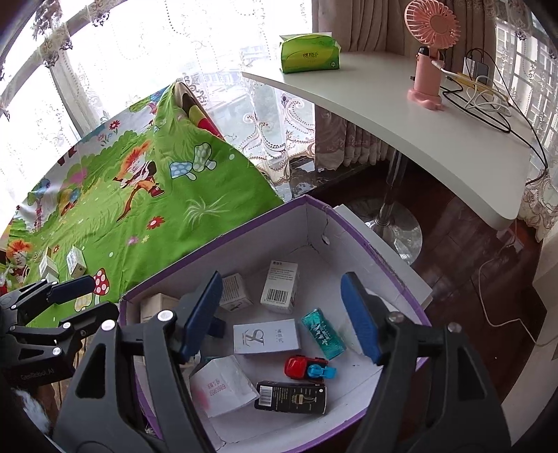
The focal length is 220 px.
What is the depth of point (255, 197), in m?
0.29
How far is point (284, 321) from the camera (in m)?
0.25
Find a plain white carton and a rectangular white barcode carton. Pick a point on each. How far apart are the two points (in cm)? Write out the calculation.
Plain white carton: pixel (276, 335), depth ≈ 23.9 cm
Rectangular white barcode carton: pixel (281, 282), depth ≈ 27.9 cm
Offset across the image ≈ 6.1 cm
Depth offset = 27.9 − 23.9 = 4.0 cm
Straight-line distance = √(offset across the image² + depth offset²) = √(6.1² + 4.0²) = 7.3 cm
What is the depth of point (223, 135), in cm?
74.9
